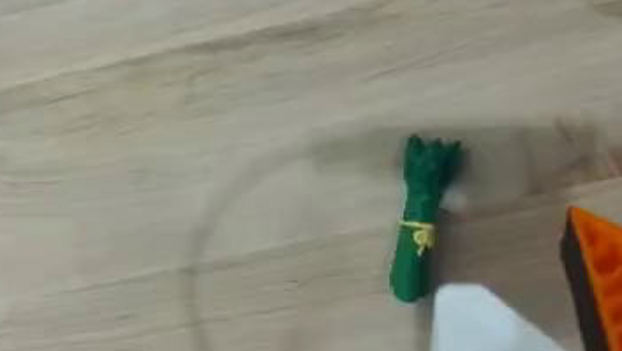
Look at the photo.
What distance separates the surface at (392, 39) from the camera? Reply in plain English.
Approximately 43.2 centimeters.

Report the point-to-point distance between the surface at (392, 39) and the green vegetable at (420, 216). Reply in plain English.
Estimated: 12.2 centimeters.

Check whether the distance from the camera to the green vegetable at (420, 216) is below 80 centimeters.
yes

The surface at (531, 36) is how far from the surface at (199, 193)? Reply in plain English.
About 24.1 centimeters.

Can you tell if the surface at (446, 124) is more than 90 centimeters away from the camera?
no

